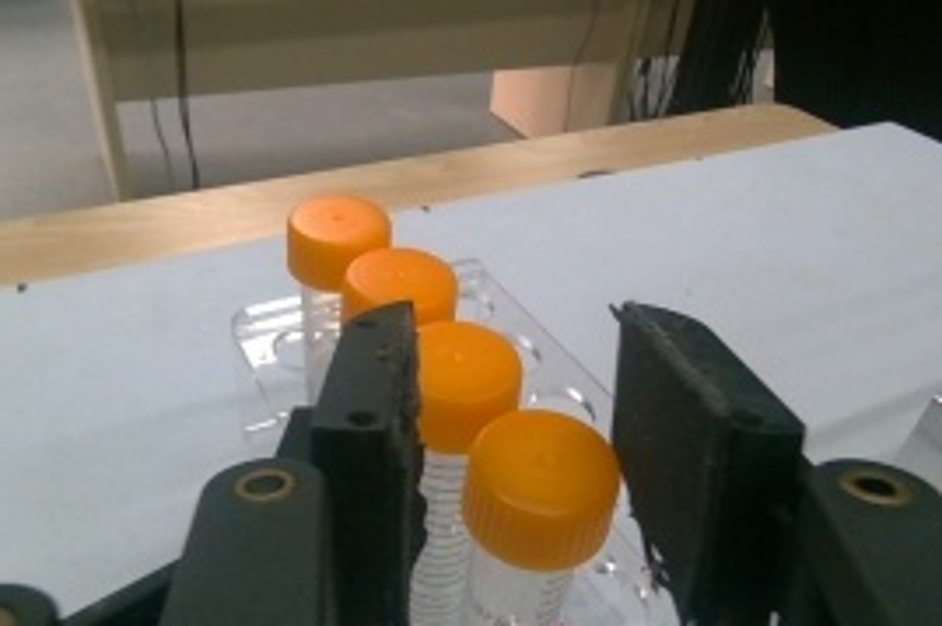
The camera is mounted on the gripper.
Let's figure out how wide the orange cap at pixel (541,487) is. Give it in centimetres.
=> ~2 centimetres
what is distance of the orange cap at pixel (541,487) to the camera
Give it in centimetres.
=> ~10 centimetres
